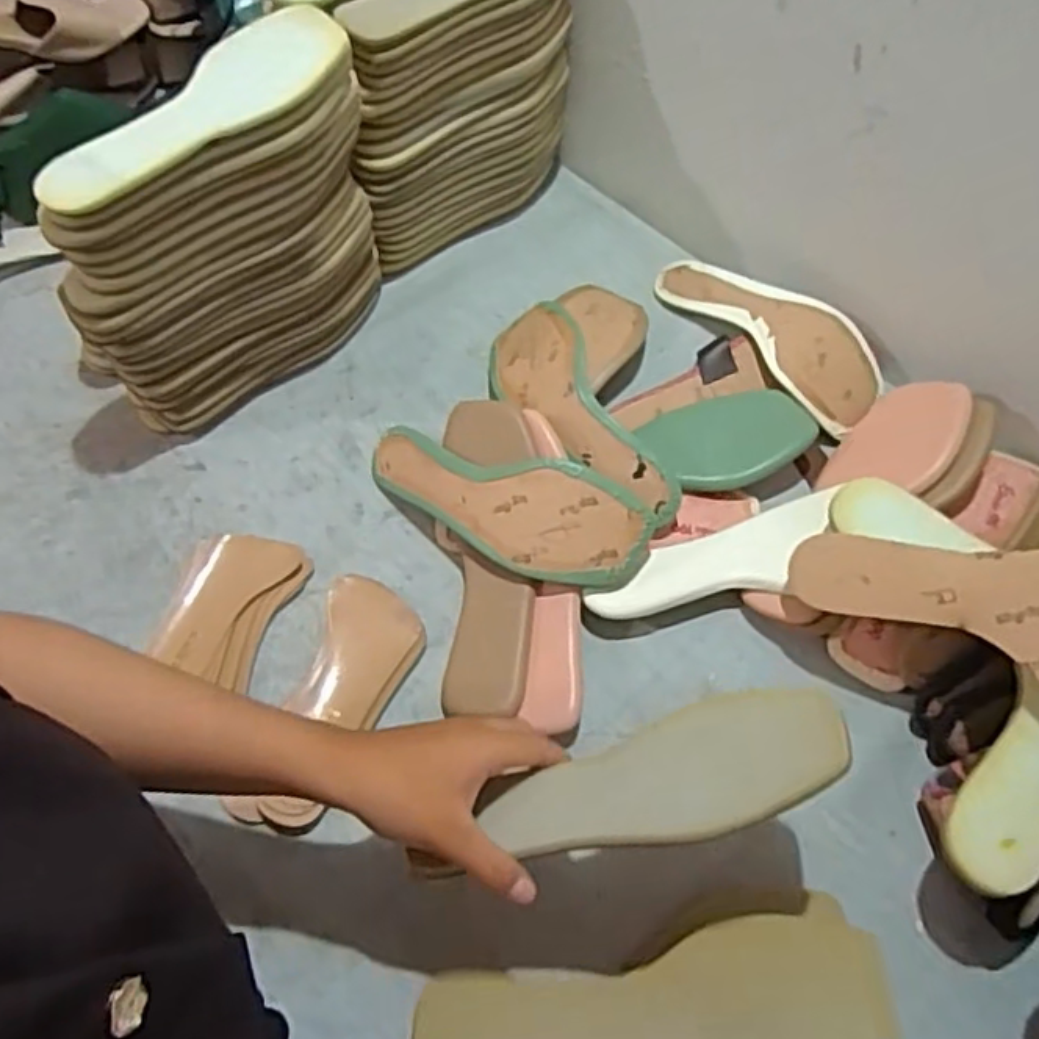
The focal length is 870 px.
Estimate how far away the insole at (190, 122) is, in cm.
57.9
